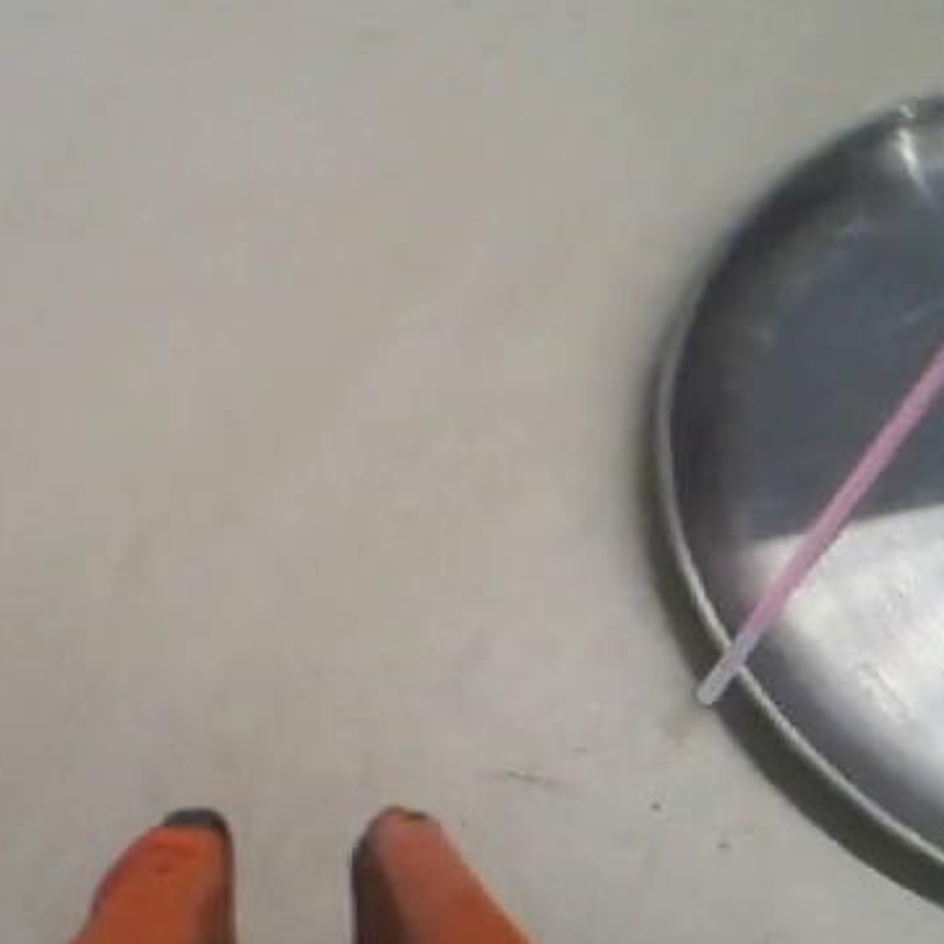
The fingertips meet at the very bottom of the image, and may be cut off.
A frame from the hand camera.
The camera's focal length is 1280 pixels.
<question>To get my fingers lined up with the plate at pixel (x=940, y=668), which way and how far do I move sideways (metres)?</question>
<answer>I'd say 0.168 m right.</answer>
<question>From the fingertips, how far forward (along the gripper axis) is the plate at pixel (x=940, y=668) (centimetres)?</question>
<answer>About 20.7 cm.</answer>
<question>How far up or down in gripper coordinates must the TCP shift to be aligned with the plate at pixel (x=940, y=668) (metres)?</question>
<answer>You'd move 0.074 m down.</answer>
